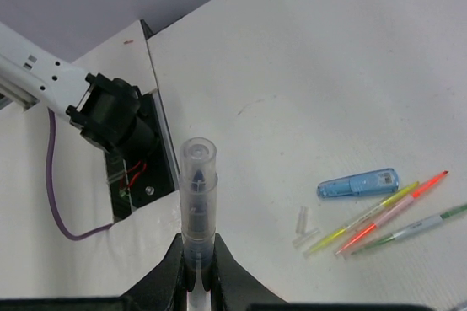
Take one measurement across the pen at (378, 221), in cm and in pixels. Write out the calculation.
True span ≈ 14.5 cm
Opposite edges: (335, 253), (448, 171)
Span in pixels = √((448 − 335)² + (253 − 171)²) = 140 px
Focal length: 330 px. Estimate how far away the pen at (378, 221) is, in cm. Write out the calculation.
Depth = focal length × true span / span in pixels = 330 × 14.5 / 140 = 34.2 cm
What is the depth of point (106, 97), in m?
0.406
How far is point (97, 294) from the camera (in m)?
0.478
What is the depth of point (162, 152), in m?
0.511
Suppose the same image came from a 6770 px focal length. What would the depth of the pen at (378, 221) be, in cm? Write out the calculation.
Depth = focal length × true span / span in pixels = 6770 × 14.5 / 140 = 701.2 cm
